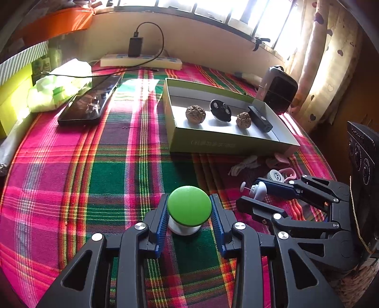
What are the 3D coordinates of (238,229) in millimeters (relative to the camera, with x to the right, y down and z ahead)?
(28, 39, 73)

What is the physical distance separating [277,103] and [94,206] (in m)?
0.46

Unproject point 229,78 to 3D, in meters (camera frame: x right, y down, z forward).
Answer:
(0.158, -0.323, 0.493)

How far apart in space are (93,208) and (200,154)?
133 mm

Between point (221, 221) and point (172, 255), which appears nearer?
point (221, 221)

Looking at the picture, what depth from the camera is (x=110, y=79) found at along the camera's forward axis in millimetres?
235

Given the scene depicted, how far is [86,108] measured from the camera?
0.574 feet

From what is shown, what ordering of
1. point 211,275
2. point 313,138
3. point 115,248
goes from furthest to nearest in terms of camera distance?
1. point 313,138
2. point 211,275
3. point 115,248

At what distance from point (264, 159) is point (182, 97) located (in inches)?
7.31

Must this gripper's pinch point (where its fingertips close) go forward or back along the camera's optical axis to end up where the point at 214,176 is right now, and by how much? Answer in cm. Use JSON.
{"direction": "forward", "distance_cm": 3.5}

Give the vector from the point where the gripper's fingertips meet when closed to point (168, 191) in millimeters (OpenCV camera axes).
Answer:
(-21, -6, 8)

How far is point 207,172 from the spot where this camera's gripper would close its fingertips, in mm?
46

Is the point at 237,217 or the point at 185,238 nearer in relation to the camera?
the point at 185,238

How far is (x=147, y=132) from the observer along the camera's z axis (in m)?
0.18

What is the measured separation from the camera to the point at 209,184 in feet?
0.52

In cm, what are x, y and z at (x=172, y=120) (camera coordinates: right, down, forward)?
(-1.7, -4.2, 14.9)

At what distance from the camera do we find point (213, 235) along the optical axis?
0.397 ft

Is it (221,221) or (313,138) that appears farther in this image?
(313,138)

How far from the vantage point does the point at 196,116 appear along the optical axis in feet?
0.65

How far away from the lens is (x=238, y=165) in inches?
6.88

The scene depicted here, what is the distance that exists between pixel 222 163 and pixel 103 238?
153 mm

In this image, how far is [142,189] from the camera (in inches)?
5.22

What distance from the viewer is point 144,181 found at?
137mm

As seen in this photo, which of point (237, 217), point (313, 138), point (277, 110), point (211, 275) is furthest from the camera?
point (313, 138)

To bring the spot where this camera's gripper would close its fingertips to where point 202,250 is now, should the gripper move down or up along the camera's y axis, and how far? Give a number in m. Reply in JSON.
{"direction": "down", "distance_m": 0.043}

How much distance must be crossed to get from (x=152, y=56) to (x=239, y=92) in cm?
29.6

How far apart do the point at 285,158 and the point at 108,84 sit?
1.117 ft
